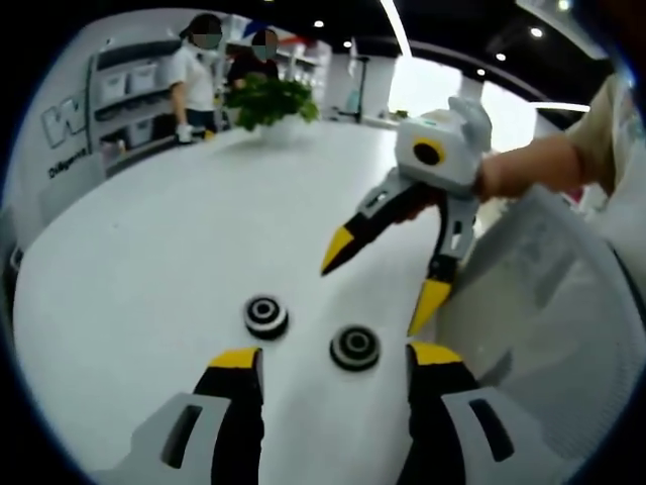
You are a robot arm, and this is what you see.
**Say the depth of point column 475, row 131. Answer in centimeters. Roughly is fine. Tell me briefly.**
In camera coordinates, point column 475, row 131 has a depth of 12 centimeters.

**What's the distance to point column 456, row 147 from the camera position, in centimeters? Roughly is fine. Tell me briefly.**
The z-distance from the camera to point column 456, row 147 is 12 centimeters.

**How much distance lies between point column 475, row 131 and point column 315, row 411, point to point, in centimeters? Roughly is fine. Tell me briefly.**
The distance of point column 475, row 131 from point column 315, row 411 is about 25 centimeters.

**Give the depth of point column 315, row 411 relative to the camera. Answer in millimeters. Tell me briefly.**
The estimated depth of point column 315, row 411 from the camera is 136 millimeters.

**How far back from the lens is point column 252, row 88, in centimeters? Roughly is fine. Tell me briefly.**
The distance between the lens and point column 252, row 88 is 59 centimeters.

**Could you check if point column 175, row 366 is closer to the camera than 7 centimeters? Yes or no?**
no

